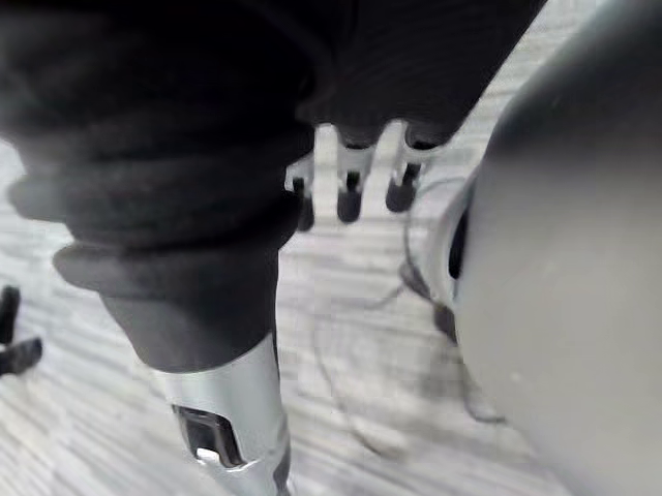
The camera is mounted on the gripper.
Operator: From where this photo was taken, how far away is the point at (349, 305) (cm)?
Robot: 68.0
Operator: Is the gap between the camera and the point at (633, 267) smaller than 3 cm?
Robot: no
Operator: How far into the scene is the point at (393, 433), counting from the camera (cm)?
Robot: 60.7
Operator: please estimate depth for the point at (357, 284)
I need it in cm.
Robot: 67.7
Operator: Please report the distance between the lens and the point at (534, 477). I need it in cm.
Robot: 50.5
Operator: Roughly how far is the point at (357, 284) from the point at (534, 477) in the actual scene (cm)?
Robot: 44.0
